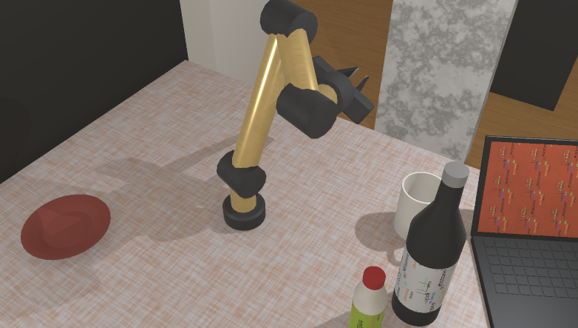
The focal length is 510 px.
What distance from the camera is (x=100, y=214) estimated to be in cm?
95.7

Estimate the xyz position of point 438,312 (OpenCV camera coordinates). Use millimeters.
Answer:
(234, 231, 799)

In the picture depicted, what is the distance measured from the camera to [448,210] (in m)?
0.65

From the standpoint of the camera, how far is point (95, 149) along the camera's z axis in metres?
1.11

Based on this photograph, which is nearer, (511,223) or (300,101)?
(300,101)

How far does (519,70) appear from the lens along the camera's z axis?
240.8cm

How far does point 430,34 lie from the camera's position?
1879 mm

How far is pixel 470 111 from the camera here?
6.471 feet

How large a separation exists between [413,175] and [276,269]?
29.3 centimetres

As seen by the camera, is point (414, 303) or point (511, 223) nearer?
point (414, 303)

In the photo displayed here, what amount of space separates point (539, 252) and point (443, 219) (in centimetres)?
34.3

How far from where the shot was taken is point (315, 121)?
2.300 feet

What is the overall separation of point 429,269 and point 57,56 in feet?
2.70

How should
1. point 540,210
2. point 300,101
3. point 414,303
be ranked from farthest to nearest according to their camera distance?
1. point 540,210
2. point 414,303
3. point 300,101

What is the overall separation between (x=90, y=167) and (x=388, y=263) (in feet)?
2.08

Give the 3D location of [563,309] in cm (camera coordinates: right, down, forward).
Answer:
(43.5, 23.0, 81.0)

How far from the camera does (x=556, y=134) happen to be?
7.584 feet

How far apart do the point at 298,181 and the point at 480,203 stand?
1.146ft

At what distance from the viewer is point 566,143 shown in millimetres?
861

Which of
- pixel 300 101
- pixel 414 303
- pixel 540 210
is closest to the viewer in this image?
pixel 300 101

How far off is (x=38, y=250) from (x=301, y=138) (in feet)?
1.86

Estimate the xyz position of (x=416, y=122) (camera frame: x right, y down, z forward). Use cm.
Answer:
(53.3, -17.3, 214.2)
